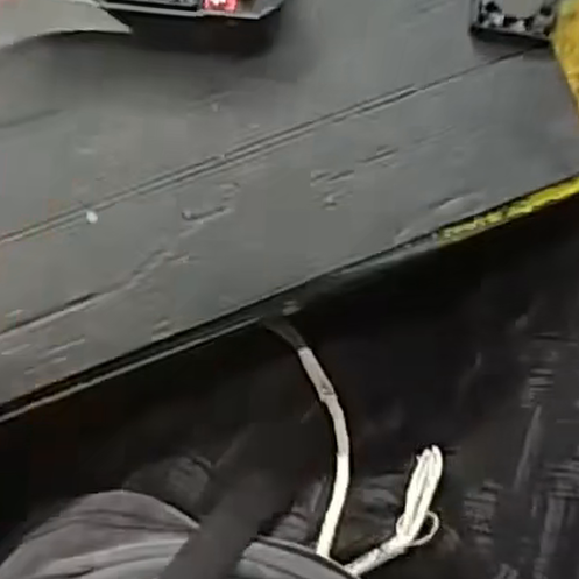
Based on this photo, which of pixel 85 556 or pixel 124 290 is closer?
pixel 124 290

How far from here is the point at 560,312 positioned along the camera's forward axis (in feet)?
1.494

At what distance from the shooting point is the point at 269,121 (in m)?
0.381

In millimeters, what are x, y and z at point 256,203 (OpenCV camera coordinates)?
(-15, -40, 374)

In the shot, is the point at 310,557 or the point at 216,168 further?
the point at 310,557

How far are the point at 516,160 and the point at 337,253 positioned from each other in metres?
0.094

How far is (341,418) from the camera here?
1.501ft

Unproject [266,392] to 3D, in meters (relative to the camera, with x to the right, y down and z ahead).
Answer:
(-0.013, 0.058, 0.479)

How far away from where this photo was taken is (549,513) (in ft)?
1.444

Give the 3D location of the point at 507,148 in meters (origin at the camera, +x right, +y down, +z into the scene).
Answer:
(0.102, -0.066, 0.380)

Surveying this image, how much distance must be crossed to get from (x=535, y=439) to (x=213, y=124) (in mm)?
239

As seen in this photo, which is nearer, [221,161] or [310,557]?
[221,161]

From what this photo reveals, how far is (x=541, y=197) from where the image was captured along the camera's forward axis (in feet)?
1.272

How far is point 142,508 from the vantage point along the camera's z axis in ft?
1.399

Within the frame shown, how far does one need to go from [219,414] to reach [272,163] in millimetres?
163

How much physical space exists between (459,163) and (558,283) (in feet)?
0.385

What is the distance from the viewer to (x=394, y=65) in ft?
1.265

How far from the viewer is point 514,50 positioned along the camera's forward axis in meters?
0.388

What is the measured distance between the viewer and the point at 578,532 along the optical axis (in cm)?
43.9

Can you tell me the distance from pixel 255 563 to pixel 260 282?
14.3 cm

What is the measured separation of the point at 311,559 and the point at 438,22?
0.896 feet
